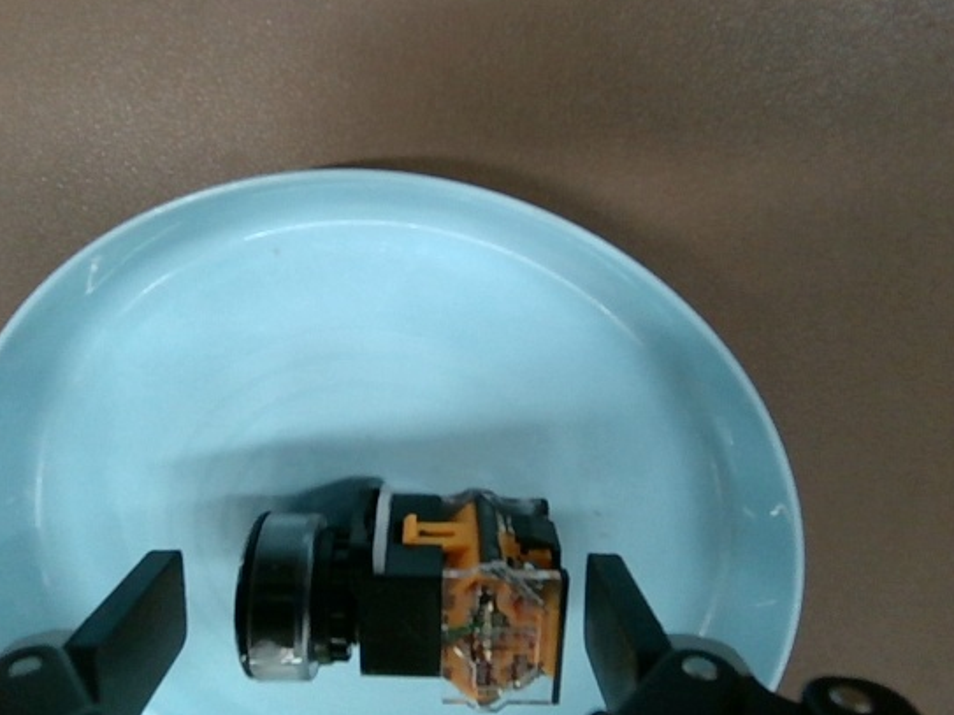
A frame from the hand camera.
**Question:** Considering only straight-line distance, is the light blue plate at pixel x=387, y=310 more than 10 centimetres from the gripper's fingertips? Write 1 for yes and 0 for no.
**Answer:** 0

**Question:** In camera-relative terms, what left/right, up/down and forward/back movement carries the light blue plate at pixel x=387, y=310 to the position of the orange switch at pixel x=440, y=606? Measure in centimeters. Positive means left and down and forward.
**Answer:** -1.1, 5.8, -0.9

